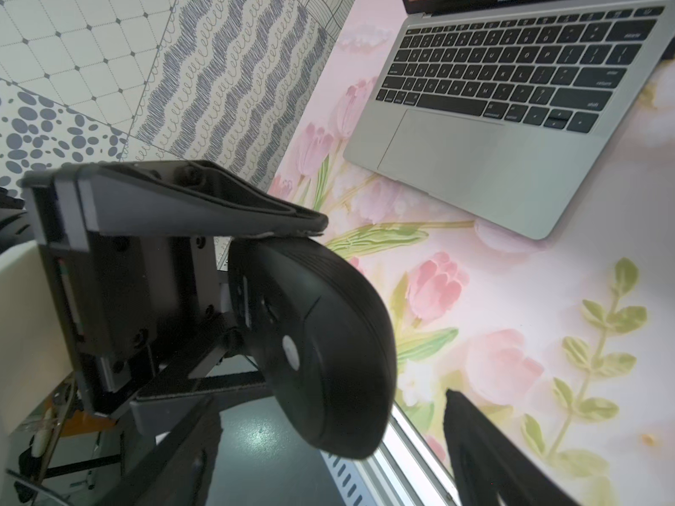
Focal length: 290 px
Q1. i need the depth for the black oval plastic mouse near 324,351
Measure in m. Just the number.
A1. 0.079

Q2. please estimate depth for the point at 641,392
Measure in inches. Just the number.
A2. 8.2

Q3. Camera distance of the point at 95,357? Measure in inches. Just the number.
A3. 4.7

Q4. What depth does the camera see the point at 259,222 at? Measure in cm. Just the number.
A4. 10.1

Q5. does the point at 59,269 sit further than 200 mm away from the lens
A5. no

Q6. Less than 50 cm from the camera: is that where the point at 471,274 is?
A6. yes

